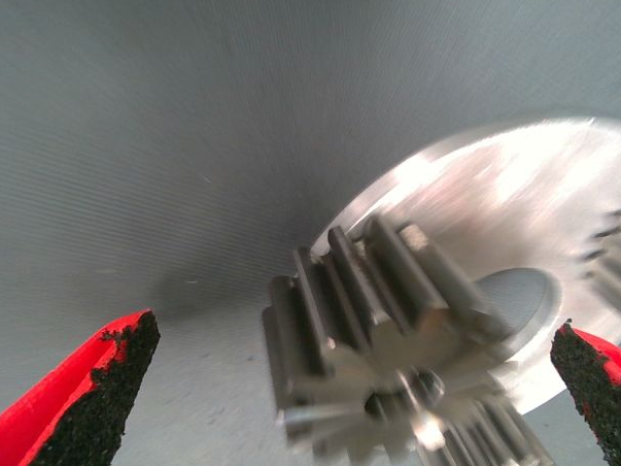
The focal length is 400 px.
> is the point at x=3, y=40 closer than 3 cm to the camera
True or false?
false
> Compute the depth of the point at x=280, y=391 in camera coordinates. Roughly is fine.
about 8 cm
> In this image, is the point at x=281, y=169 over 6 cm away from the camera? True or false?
true
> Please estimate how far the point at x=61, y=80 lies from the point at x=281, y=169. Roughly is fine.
about 4 cm
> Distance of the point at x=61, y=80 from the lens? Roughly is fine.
about 7 cm
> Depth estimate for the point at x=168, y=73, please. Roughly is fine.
about 7 cm
